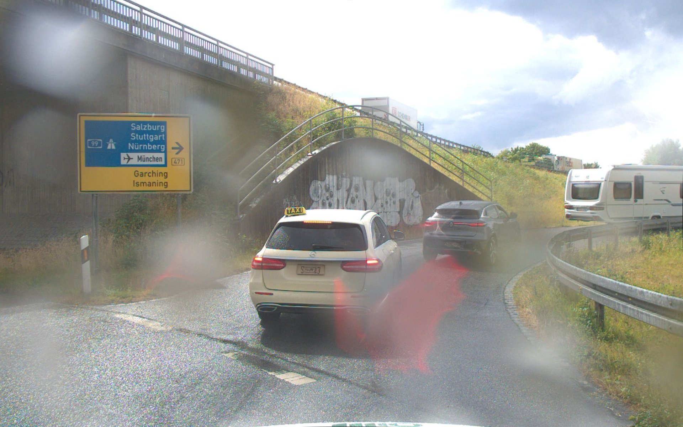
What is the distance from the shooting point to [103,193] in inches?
609

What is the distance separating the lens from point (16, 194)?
20.4m

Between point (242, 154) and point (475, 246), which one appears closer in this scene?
point (475, 246)

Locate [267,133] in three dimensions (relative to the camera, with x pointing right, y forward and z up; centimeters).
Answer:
(-298, 2145, 273)

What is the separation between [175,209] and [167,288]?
729cm

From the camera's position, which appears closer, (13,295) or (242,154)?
(13,295)

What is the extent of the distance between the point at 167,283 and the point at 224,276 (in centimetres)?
119

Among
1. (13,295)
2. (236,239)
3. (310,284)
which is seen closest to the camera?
(310,284)

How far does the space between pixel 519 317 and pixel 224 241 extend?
10303mm

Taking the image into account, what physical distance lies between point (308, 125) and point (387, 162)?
11.5 ft

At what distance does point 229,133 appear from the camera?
22.7 meters

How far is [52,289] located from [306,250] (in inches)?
258

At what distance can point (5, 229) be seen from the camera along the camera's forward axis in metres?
19.6

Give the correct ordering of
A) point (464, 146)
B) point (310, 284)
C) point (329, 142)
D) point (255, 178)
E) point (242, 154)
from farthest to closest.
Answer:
1. point (464, 146)
2. point (329, 142)
3. point (242, 154)
4. point (255, 178)
5. point (310, 284)

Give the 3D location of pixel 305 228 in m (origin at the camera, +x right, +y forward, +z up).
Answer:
(-0.51, 7.02, -0.21)

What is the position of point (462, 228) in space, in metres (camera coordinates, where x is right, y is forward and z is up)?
(2.80, 13.90, -0.42)

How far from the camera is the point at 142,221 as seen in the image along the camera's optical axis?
16.7 metres

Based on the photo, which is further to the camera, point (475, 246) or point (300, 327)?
point (475, 246)

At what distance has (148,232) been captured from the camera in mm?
16164

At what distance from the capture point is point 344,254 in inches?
267

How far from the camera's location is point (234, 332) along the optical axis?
6.82 m

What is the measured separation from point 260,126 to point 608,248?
44.7 feet

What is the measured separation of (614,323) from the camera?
7331mm
